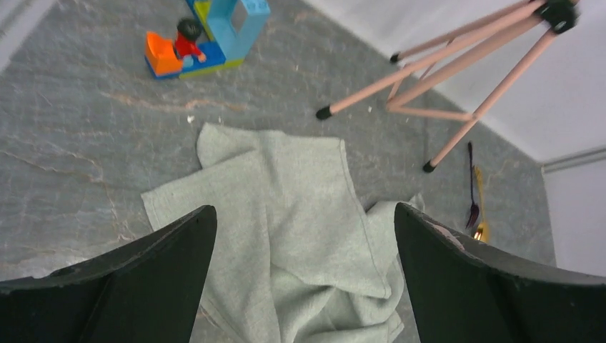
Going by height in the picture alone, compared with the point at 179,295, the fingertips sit higher.
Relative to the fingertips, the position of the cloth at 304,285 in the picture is lower.
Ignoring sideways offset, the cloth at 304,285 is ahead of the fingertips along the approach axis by 2.6 in.
